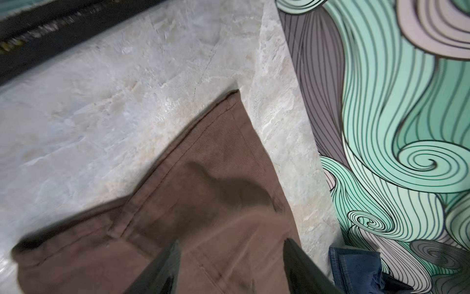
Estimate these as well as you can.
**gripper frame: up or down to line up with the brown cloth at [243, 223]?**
Down

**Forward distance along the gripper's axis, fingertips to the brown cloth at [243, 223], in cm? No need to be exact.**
15 centimeters

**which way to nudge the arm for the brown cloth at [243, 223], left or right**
Right

